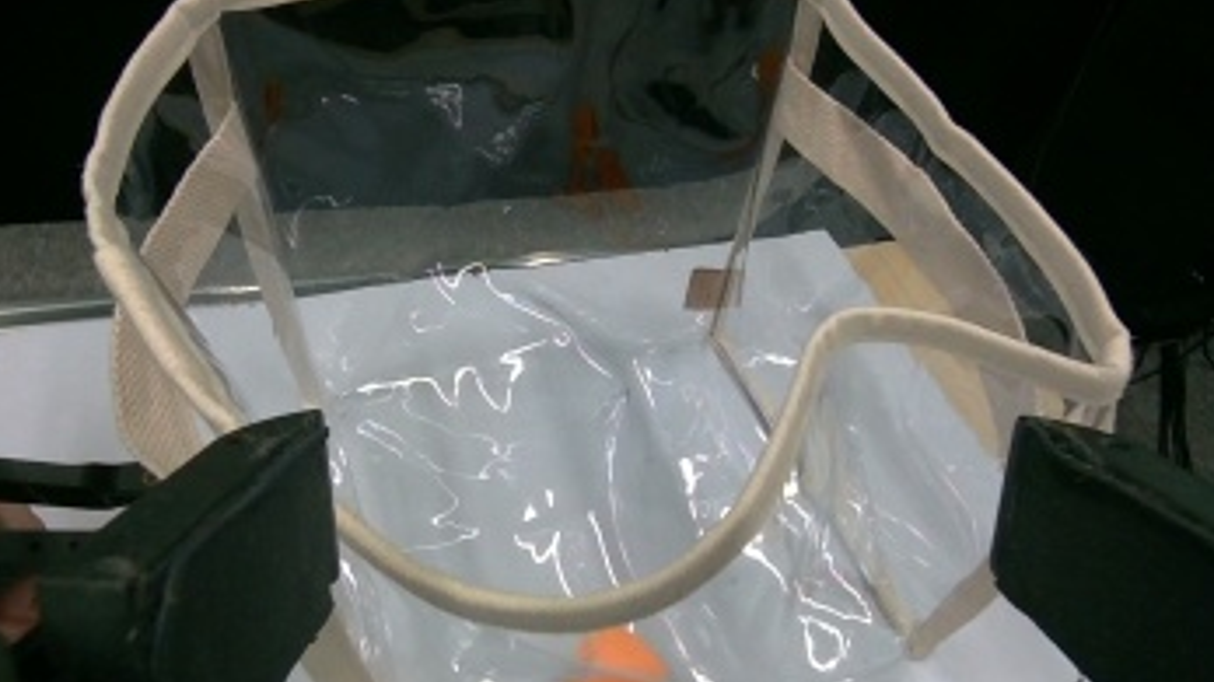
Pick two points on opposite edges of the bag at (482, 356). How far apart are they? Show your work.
Real span ~ 23.7 cm
Edges: (127, 440), (1050, 224)
Span in the image = sqrt((1050 - 127)**2 + (440 - 224)**2) = 948 px
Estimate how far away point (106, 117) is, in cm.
17.7
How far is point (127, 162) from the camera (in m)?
0.184
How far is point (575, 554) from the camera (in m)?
0.348
